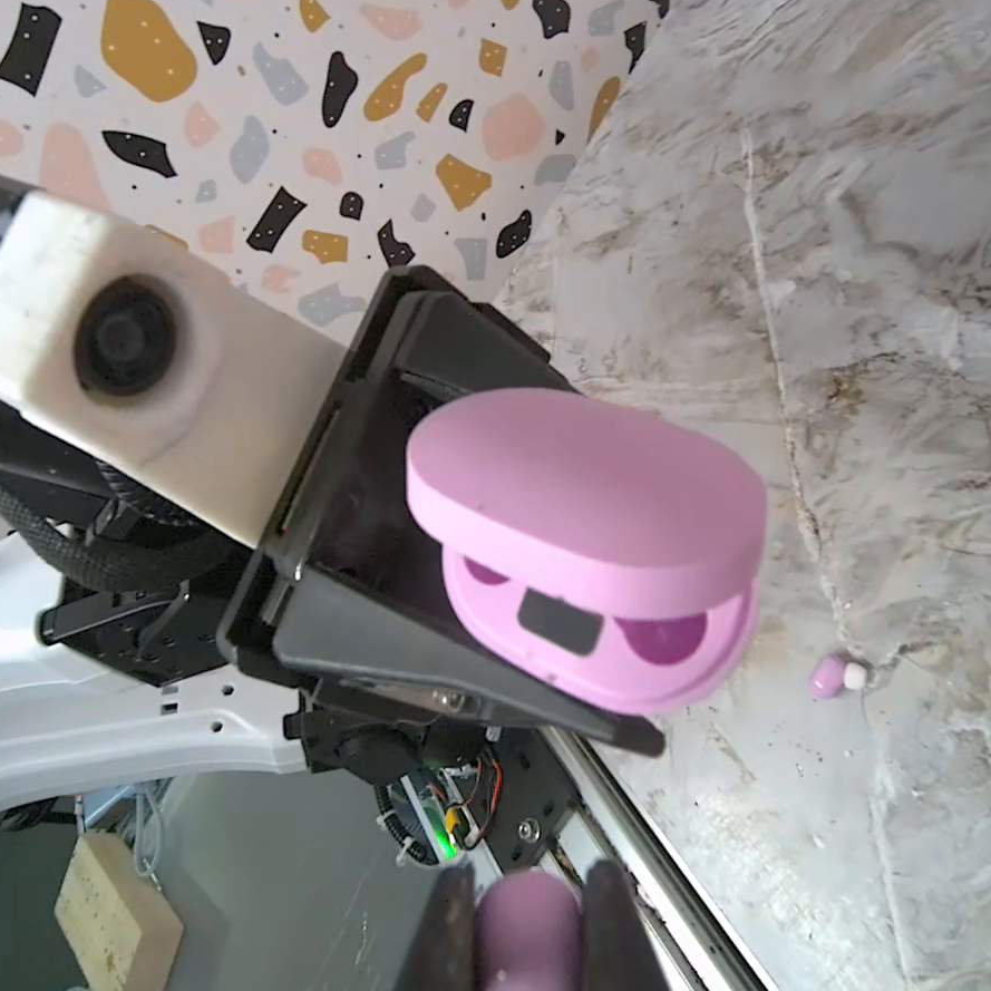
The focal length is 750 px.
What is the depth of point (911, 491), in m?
0.382
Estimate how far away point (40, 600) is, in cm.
28.7
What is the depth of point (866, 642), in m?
0.374
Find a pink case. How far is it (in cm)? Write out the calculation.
Location: (586, 507)
Edge pixels: (409, 504), (753, 593)
Apparent size = √((753 − 409)² + (593 − 504)²) = 355 px
Actual size ≈ 5.5 cm
Depth = focal length × actual size ÷ apparent size = 750 × 5.5 ÷ 355 = 11.6 cm
